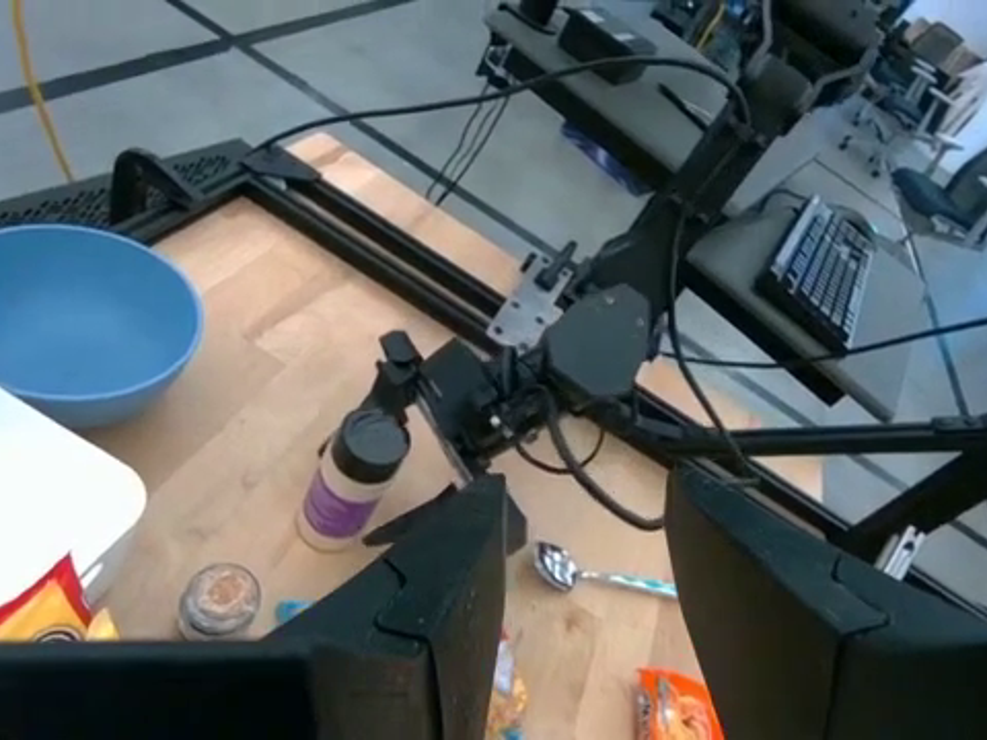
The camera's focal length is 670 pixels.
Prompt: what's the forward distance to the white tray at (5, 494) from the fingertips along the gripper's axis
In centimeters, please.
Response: About 24.2cm.

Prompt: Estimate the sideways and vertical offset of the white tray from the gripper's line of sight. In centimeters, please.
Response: 31.2cm left, 14.1cm down.

